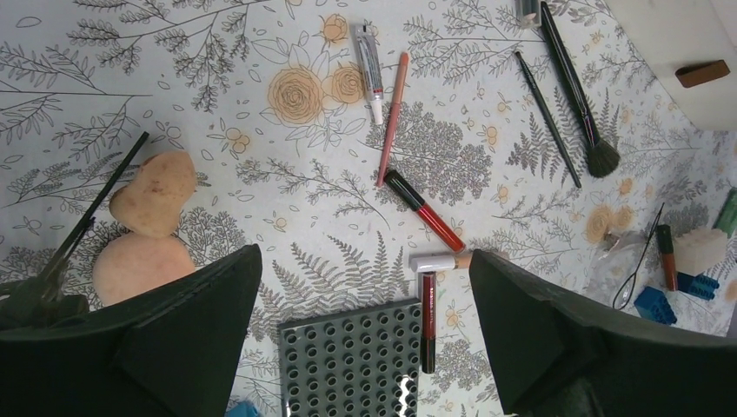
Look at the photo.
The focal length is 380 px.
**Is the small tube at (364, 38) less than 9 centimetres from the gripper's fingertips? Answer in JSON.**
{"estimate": false}

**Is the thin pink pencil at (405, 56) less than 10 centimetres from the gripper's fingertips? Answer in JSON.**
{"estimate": false}

